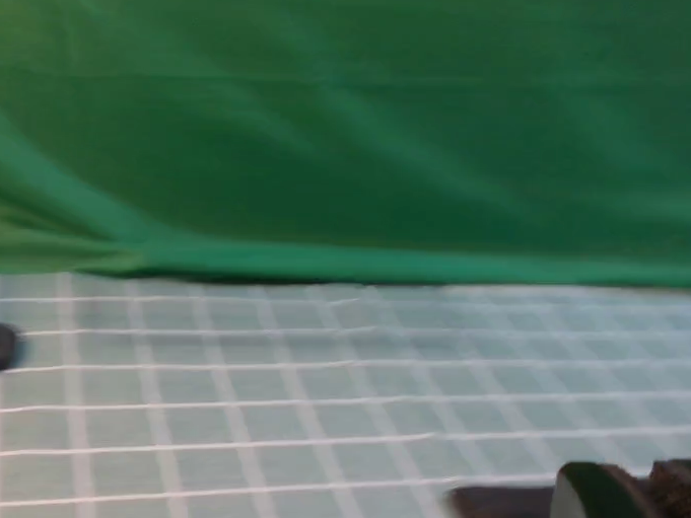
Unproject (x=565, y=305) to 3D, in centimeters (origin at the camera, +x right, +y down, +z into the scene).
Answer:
(18.1, 3.9, 76.8)

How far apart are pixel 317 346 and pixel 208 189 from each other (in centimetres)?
14.3

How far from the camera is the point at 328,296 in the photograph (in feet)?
2.326

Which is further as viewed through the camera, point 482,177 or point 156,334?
point 482,177

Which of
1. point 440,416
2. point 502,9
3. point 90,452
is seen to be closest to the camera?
point 90,452

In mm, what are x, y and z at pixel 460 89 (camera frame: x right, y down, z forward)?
(83, -124, 683)

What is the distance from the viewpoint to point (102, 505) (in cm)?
47.3

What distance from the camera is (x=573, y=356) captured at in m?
0.698

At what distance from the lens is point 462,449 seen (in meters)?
0.573

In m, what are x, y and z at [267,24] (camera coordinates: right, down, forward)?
(-0.053, -0.158, 0.625)

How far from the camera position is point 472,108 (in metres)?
0.693

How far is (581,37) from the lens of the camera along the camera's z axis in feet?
2.248

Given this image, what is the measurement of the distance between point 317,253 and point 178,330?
0.139 meters

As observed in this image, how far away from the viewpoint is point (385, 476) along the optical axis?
21.09 inches

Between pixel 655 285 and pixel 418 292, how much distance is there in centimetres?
22.5

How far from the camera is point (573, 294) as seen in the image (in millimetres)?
790

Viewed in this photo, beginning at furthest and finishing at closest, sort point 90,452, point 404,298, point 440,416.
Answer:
point 404,298 > point 440,416 > point 90,452

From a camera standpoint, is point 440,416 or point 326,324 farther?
point 326,324

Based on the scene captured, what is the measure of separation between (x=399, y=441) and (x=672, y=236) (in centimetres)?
36.3

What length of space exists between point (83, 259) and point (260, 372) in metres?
0.167

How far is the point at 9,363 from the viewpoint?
55.8 cm

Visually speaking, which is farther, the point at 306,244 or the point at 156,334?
the point at 306,244

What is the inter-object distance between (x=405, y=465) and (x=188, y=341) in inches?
6.87
